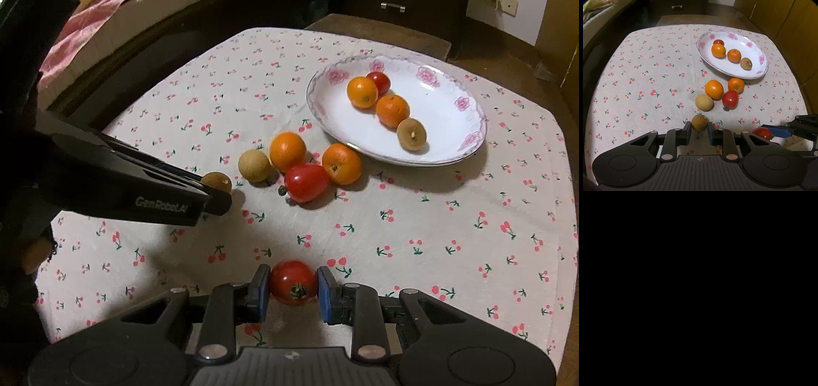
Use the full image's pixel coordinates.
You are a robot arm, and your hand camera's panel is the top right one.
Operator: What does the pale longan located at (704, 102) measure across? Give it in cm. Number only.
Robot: 3.3
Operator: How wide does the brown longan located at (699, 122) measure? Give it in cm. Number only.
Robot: 2.4
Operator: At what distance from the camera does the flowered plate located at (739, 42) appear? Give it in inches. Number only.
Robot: 11.2
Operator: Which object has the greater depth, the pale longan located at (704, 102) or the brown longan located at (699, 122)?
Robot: pale longan
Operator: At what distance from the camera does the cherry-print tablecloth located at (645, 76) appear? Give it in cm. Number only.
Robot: 21.5
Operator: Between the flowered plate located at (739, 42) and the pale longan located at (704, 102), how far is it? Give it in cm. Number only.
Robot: 23.2
